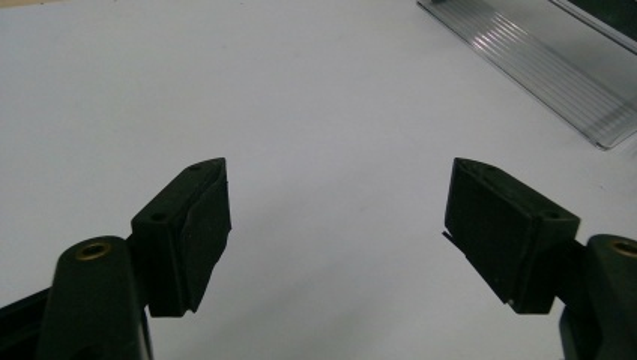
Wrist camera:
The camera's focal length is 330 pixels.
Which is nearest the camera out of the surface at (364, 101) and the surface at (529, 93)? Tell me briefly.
The surface at (364, 101), it seems.
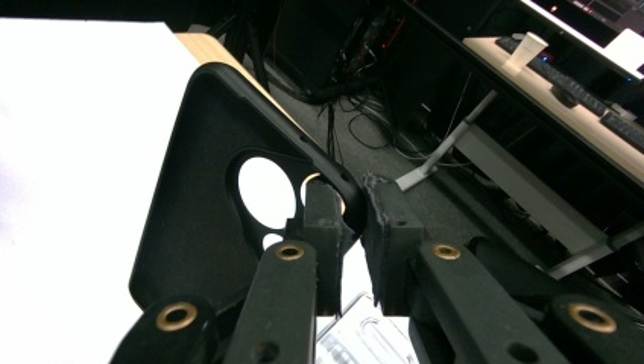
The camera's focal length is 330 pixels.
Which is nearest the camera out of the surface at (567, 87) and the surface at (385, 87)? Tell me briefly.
The surface at (567, 87), it seems.
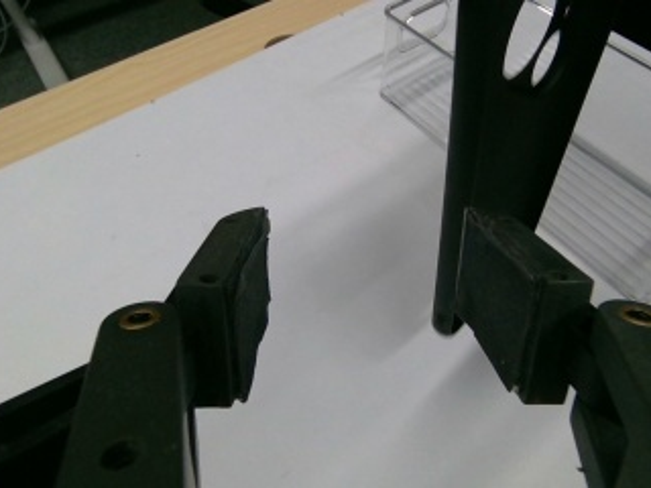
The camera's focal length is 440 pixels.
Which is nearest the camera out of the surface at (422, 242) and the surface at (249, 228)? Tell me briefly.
The surface at (249, 228), it seems.
